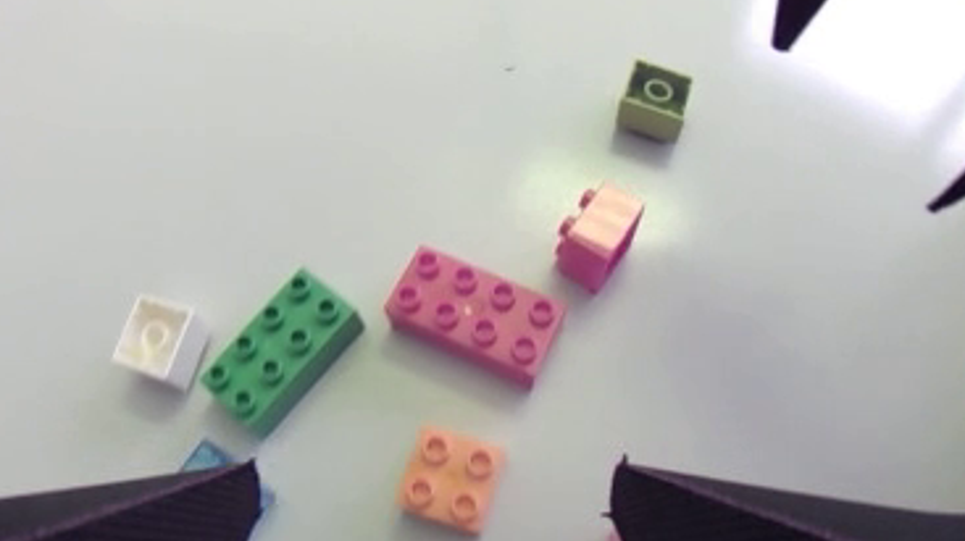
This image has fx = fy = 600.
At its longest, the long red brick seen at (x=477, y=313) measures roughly six centimetres.
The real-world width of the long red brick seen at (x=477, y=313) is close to three centimetres.
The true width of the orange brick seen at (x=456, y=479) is three centimetres.
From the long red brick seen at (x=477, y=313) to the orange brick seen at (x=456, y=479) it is six centimetres.
